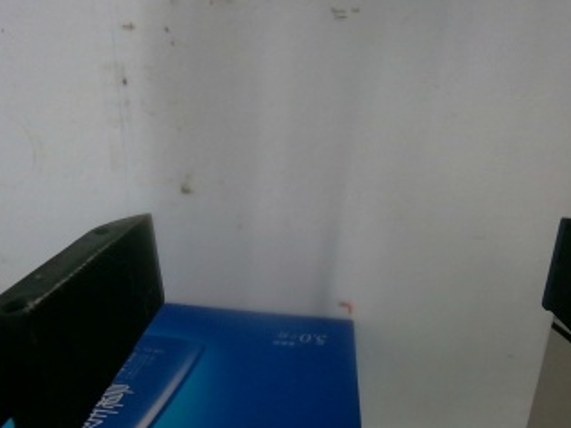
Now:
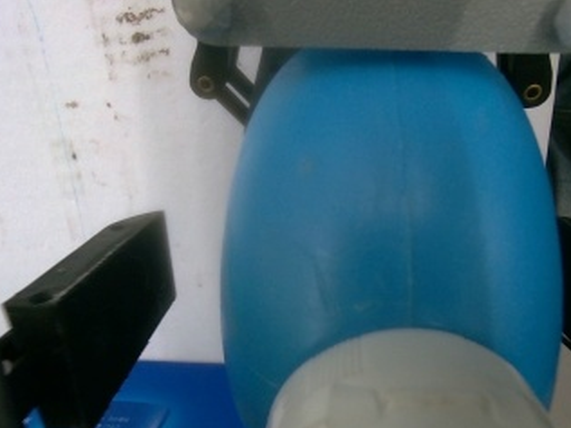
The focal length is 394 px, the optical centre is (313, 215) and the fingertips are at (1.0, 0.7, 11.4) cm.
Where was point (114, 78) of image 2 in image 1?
[175, 2]
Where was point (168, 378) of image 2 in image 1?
[201, 320]
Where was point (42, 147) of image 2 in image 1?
[92, 69]
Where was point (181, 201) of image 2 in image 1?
[230, 136]
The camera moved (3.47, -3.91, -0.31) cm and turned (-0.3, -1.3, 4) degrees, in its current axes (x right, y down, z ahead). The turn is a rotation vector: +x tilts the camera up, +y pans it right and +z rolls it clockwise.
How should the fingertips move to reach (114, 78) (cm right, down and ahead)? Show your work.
Same point in image 1: (175, 2)
Lens distortion: small
Without the rotation = (175, 2) rotated by (0.3, 1.3, -4) degrees = (170, 11)
Shift in y = 11 − 78 = -67 px
Pixels from centre = 11 − 215 = -204 px
Depth = (focal length × move down − pixels from centre × move ahead) / shift = (394 × (-3.91) − (-204) × (-0.31)) / (-67) = (-1540.54 − 63.24) / (-67) = -1603.78 / (-67) = 23.9 cm
Right of the camera ≈ -12.2 cm
Down from the camera ≈ -8.4 cm
From the fingertips = (right, down, depth) − fingertips = (-12.2, -8.4, 23.9) − (1.0, 0.7, 11.4) = (-13.2, -9.1, 12.5) cm
If I closed now, would that point be between the fingertips? no
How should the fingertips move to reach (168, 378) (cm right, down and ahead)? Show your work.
Same point in image 1: (201, 320)
Lens distortion: small
Without the rotation = (201, 320) rotated by (0.3, 1.3, -4) degrees = (218, 324)
Shift in y = 324 − 378 = -54 px
Pixels from centre = 324 − 215 = 109 px
Depth = (focal length × move down − pixels from centre × move ahead) / shift = (394 × (-3.91) − 109 × (-0.31)) / (-54) = (-1540.54 − (-33.79)) / (-54) = -1506.75 / (-54) = 27.9 cm
Right of the camera = (x − centre x) × depth / focal length = (168 − 313) × 27.9 / 394 = -10.3 cm
Down from the camera = (y − centre y) × depth / focal length = (378 − 215) × 27.9 / 394 = 11.5 cm
From the fingertips = (right, down, depth) − fingertips = (-10.3, 11.5, 27.9) − (1.0, 0.7, 11.4) = (-11.3, 10.8, 16.5) cm
If I closed now, would that point be between the fingertips? no
